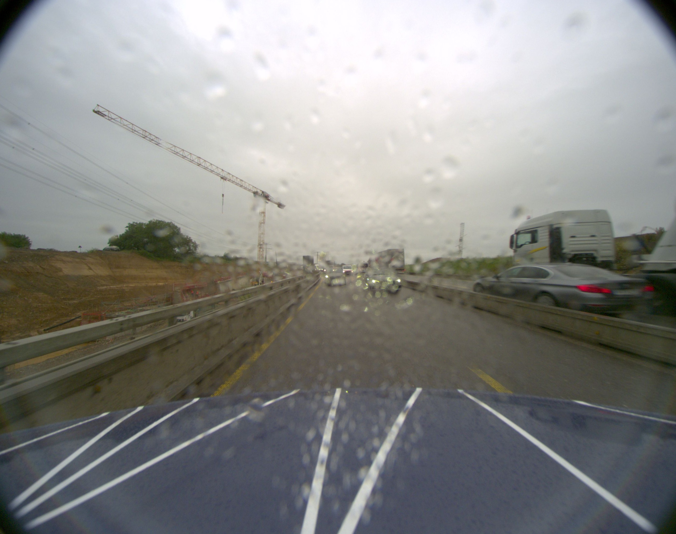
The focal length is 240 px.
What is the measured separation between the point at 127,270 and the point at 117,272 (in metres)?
2.60

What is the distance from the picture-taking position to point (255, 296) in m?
7.82

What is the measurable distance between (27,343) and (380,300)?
48.8m

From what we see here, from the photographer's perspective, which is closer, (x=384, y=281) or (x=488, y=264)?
(x=384, y=281)

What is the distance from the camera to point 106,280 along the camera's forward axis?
195ft

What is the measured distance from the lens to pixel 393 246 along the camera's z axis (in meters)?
34.4

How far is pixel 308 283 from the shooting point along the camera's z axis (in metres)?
15.2

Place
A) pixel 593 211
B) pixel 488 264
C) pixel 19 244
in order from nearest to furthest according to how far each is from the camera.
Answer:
pixel 593 211 < pixel 488 264 < pixel 19 244

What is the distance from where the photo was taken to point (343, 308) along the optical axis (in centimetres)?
948

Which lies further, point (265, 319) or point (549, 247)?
point (549, 247)

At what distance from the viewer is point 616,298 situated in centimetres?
488

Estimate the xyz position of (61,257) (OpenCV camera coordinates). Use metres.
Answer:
(-65.25, -2.89, 55.71)

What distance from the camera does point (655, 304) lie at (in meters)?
4.25

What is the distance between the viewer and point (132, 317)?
41.4 m

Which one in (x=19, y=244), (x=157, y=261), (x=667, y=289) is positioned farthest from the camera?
(x=157, y=261)

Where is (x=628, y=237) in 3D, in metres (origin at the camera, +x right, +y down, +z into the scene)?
(9.62, -1.08, 7.89)

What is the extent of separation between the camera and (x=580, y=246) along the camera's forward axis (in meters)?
8.26

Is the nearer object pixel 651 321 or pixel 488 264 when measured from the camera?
pixel 651 321

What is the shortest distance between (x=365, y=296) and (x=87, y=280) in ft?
242

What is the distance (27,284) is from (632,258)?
76.4m

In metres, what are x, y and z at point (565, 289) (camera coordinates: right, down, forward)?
(5.63, 0.49, 5.91)

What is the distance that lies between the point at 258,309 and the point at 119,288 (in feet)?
238

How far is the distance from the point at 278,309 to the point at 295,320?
70cm
